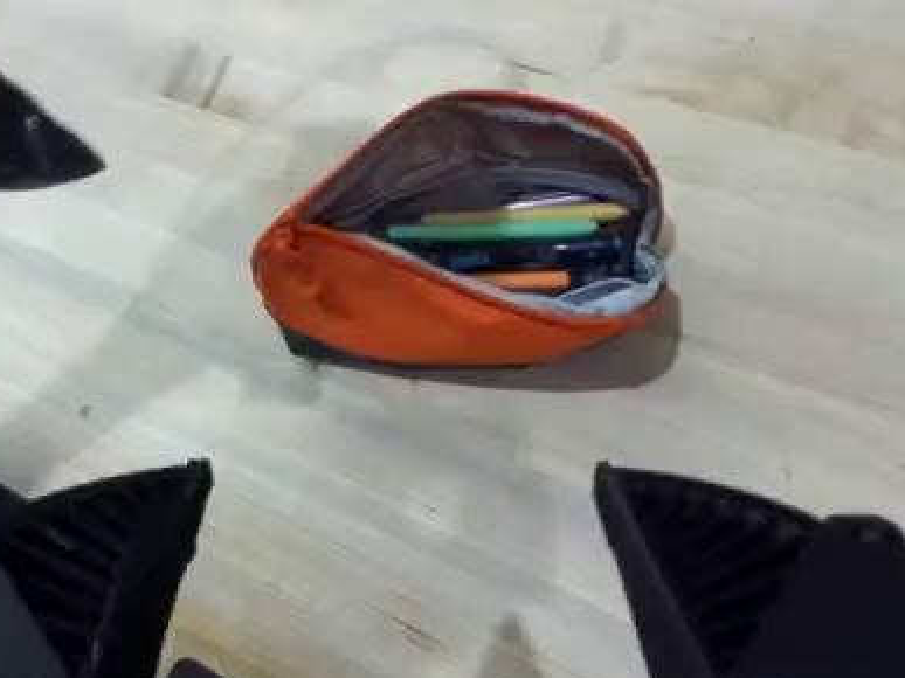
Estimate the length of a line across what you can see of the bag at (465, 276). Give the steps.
True span ~ 16.0 cm
Endpoints: (465, 90), (465, 384)
Apparent span = 384 - 90 = 294 px
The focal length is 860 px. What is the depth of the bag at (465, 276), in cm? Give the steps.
Distance from the camera = focal length * true span / apparent span = 860 * 16.0 / 294 = 46.8 cm
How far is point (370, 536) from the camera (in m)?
0.477
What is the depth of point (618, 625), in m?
0.429
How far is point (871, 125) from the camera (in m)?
0.464
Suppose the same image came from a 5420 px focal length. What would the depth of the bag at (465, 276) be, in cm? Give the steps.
Distance from the camera = focal length * true span / apparent span = 5420 * 16.0 / 294 = 295.0 cm
